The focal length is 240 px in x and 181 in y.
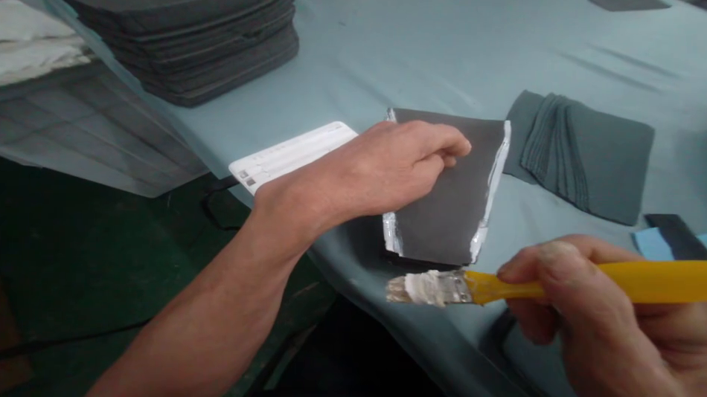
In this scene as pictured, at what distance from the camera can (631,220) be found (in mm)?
272

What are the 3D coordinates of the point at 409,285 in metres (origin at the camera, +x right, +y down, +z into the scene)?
(0.037, 0.077, 0.155)

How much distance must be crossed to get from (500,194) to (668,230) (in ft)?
0.685

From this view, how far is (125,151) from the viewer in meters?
0.775

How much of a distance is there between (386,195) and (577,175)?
0.305m

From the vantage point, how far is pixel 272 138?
303 millimetres

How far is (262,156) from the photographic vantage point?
252 millimetres

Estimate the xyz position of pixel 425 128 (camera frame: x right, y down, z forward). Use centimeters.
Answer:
(4.5, -5.8, 14.7)

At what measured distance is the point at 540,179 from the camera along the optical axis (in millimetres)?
287

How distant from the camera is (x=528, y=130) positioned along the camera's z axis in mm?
334

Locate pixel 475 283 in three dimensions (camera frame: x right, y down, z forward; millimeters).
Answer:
(69, 63, 130)

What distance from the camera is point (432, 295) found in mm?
144

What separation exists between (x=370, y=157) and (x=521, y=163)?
10.85 inches

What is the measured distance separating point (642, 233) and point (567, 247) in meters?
0.293

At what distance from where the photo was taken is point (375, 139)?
139mm

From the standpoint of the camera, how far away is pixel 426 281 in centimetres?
14.9

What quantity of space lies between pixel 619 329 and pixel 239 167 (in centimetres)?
28.7
